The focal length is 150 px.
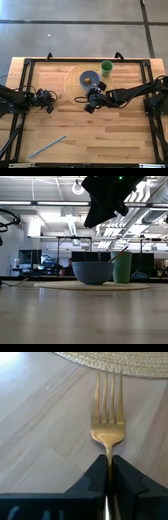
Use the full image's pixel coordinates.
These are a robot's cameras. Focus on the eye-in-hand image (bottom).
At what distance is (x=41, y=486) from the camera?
110mm

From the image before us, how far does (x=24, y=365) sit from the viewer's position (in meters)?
0.15

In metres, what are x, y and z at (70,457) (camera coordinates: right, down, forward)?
(-0.010, 0.016, 0.118)

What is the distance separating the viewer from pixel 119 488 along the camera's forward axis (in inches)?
3.15

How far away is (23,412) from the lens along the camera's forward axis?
132mm

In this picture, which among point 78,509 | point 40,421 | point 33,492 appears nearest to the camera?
point 78,509

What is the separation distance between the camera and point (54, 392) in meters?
0.14

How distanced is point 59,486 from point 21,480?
0.03 meters

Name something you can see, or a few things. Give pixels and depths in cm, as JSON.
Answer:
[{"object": "gold fork", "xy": [107, 422], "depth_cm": 12.6}]

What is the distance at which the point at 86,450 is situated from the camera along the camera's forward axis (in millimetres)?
120

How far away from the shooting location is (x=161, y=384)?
14.3 cm

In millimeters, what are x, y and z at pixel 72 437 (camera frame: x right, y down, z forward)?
(-9, 1, 124)

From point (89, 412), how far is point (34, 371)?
0.224 feet

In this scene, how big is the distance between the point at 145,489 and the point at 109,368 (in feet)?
0.42

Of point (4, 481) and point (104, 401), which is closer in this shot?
point (4, 481)

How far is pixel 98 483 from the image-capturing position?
0.07m

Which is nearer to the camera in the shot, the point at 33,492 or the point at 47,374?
the point at 33,492

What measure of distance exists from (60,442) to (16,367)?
3.50 inches
